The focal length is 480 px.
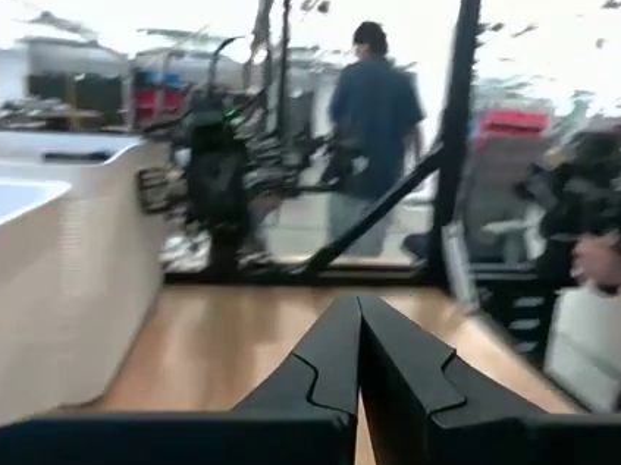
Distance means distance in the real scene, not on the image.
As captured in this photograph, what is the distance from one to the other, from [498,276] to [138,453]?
88.4cm

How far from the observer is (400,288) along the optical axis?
80.0cm

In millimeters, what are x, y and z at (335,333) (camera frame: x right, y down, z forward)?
(4, 17, 82)

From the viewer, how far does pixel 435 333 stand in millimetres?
630

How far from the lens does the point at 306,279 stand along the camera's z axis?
0.784 meters

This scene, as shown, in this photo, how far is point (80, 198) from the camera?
372mm

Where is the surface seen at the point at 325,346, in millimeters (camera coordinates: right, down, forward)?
(2, 18, 76)

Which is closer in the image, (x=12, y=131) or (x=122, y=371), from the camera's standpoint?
(x=122, y=371)

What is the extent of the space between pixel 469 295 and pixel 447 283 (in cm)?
7.7

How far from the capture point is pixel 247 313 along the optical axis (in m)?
0.654

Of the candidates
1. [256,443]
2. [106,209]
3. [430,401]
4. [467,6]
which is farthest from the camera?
[467,6]

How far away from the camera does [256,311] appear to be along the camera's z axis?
66.1 cm

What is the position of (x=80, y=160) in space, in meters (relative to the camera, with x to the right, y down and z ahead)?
(-0.339, -0.106, 0.703)

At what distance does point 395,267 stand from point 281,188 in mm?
297

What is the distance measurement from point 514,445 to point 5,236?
246 mm

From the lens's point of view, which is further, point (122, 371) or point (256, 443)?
point (122, 371)

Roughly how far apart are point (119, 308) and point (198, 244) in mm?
376

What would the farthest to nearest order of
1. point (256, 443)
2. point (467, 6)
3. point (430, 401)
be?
point (467, 6) > point (430, 401) > point (256, 443)

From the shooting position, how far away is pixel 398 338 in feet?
0.266

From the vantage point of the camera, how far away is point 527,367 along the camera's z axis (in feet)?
1.810

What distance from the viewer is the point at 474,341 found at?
0.617 m

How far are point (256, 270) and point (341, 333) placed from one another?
694 mm

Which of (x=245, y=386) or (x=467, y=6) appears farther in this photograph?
(x=467, y=6)
